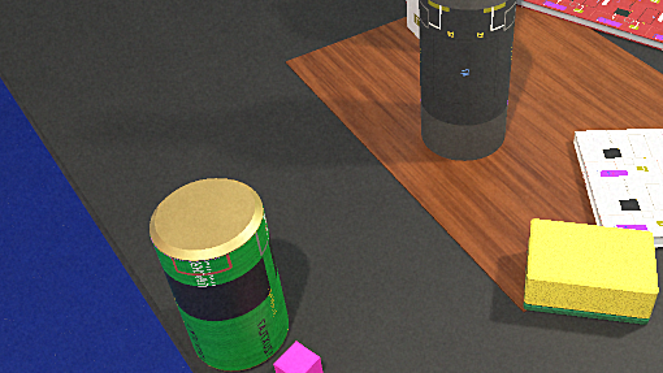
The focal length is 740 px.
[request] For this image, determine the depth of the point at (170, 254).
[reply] 16.9 in
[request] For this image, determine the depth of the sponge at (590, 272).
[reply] 19.1 in
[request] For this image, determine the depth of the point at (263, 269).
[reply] 18.0 in
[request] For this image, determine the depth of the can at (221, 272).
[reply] 17.1 in
